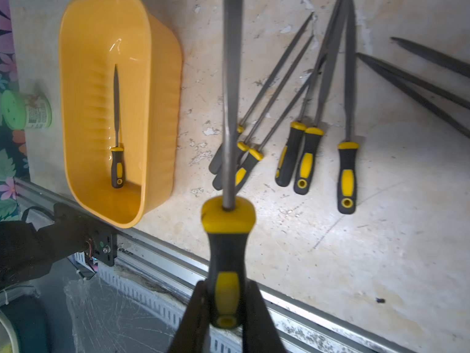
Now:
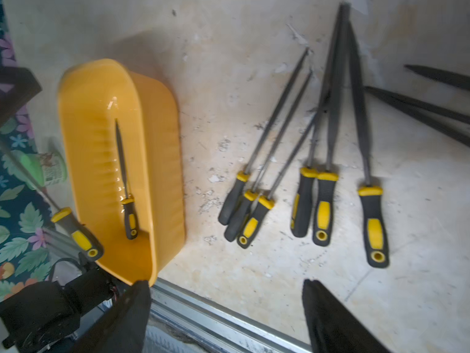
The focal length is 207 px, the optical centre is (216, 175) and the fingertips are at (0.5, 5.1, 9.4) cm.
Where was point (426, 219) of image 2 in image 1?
[390, 174]
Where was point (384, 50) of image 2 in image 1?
[376, 22]
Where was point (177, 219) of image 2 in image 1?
[169, 166]
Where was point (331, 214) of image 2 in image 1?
[313, 167]
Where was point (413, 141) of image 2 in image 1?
[389, 105]
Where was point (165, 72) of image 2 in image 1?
[175, 22]
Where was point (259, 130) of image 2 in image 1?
[258, 86]
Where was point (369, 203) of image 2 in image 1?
[346, 156]
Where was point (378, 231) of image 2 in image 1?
[350, 180]
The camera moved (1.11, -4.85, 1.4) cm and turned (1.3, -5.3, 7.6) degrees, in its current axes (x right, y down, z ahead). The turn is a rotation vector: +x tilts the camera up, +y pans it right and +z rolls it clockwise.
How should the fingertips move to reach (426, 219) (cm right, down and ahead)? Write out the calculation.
Match in image 1: (390, 174)
Lens distortion: small
Without the rotation = (390, 174) rotated by (-1.3, 5.3, -7.6) degrees = (424, 152)
Disparity in y = 152 - 219 = -67 px
Pixels from centre = 152 - 175 = -23 px
Depth = (focal length * move down - pixels from centre * move ahead) / disparity = (207 * (-4.85) - (-23) * 1.4) / (-67) = (-1003.95 - (-32.2)) / (-67) = -971.75 / (-67) = 14.5 cm
Right of the camera ≈ 14.8 cm
Down from the camera ≈ 2.8 cm
Offset = (right, down, depth) - fingertips = (14.8, 2.8, 14.5) - (0.5, 5.1, 9.4) = (14.3, -2.3, 5.1) cm
Is that point where the fingertips would close? no
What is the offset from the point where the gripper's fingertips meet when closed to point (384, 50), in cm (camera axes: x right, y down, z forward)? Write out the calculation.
Match in image 1: (376, 22)
Lens distortion: small
Without the rotation = (376, 22) rotated by (-1.3, 5.3, -7.6) degrees = (382, -4)
Disparity in y = -4 - 50 = -54 px
Pixels from centre = -4 - 175 = -179 px
Depth = (focal length * move down - pixels from centre * move ahead) / disparity = (207 * (-4.85) - (-179) * 1.4) / (-54) = (-1003.95 - (-250.6)) / (-54) = -753.35 / (-54) = 14.0 cm
Right of the camera ≈ 11.4 cm
Down from the camera ≈ -8.0 cm
Offset = (right, down, depth) - fingertips = (11.4, -8.0, 14.0) - (0.5, 5.1, 9.4) = (10.9, -13.1, 4.6) cm
Is that point where the fingertips would close? no
